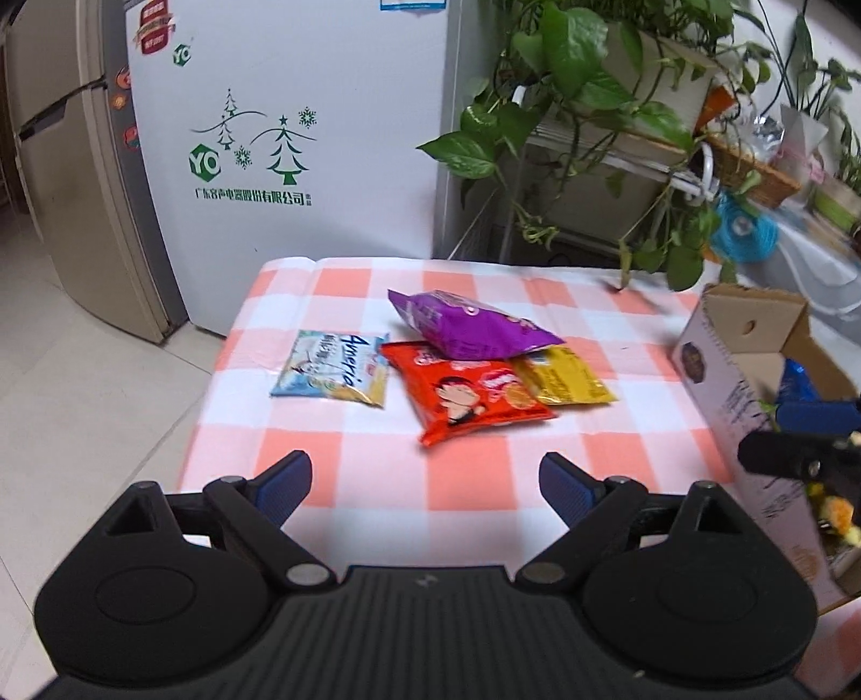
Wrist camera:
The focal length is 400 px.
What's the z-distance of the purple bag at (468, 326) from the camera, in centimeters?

26.0 cm

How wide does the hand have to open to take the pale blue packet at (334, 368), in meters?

0.076 m

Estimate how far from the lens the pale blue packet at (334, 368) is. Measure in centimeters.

27.9 cm

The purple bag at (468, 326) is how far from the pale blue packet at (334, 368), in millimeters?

98 mm

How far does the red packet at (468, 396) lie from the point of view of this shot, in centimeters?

25.1 cm

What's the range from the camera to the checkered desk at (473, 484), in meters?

0.238 m

